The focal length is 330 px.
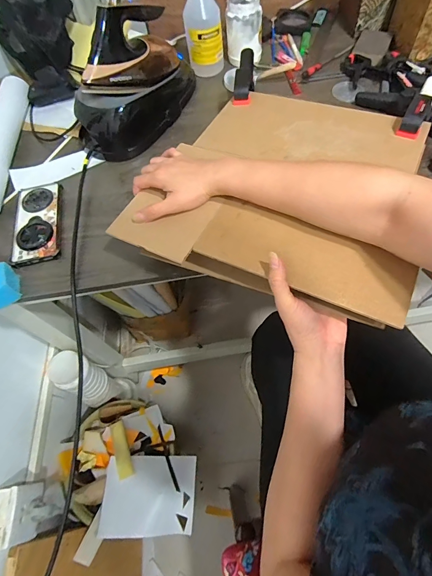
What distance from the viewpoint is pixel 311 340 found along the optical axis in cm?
38.3

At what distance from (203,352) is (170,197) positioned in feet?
2.209

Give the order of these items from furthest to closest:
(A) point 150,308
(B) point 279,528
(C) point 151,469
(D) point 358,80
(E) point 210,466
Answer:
(E) point 210,466 → (A) point 150,308 → (C) point 151,469 → (D) point 358,80 → (B) point 279,528

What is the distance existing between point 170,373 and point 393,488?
38.67 inches

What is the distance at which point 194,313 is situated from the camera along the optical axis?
121.7 centimetres

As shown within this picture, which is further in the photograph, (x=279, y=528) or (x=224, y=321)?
(x=224, y=321)

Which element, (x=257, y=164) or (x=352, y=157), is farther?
(x=352, y=157)

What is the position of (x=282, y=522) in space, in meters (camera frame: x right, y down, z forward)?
(0.065, 0.225, 0.339)

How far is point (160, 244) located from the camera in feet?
1.484

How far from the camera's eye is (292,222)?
43.1cm

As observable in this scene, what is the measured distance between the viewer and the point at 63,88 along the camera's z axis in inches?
27.89

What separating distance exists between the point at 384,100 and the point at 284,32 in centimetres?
35.7

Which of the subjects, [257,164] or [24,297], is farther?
[24,297]

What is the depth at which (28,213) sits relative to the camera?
0.575m

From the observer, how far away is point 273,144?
0.506 metres

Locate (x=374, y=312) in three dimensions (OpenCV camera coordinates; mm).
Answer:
(171, 25, 356)

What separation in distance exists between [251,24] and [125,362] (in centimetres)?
93.8

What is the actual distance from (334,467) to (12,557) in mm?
606

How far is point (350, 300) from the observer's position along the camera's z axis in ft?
1.205

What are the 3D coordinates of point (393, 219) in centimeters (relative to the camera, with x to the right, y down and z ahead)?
(18.2, -7.1, 33.0)

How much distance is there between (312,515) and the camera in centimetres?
33.7

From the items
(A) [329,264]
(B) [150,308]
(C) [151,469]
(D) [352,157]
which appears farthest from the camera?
(B) [150,308]

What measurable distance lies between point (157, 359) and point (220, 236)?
68.0 centimetres
